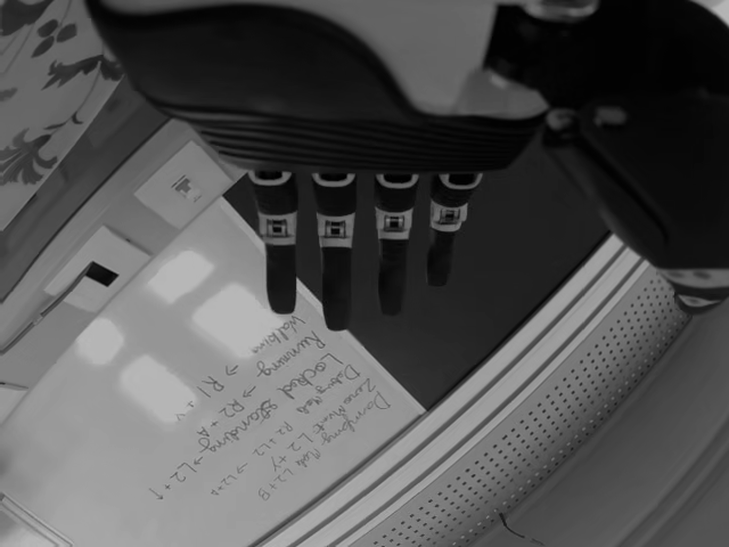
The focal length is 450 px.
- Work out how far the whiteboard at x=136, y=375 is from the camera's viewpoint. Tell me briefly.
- 0.589 m or so.
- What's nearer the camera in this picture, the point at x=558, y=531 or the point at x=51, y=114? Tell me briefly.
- Closer: the point at x=51, y=114
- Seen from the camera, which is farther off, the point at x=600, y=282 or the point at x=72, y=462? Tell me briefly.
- the point at x=600, y=282
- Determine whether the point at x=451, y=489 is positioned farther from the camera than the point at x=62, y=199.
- yes
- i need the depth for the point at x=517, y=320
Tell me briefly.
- About 0.771 m from the camera.
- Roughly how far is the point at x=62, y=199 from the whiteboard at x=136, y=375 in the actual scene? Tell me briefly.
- My estimate is 0.289 m.
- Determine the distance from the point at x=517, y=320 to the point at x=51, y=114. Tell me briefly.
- My estimate is 0.741 m.
